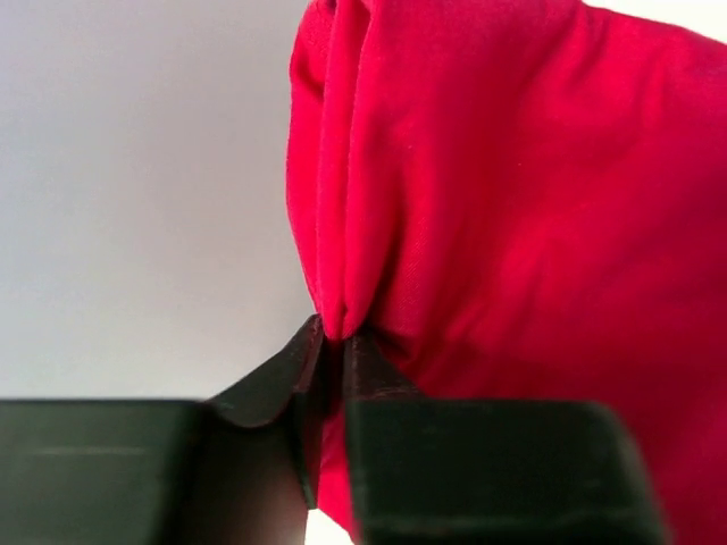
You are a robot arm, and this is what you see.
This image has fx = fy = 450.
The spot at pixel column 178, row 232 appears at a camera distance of 209 millimeters.
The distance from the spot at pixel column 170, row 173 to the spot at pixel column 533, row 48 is 151 millimeters.
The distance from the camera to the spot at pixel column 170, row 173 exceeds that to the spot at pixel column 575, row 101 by 45 millimeters.
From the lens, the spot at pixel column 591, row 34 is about 149 millimeters away.
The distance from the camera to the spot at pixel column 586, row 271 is 149 millimeters.
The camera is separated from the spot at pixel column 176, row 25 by 169 millimeters.
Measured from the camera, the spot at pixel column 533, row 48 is 149 millimeters away.
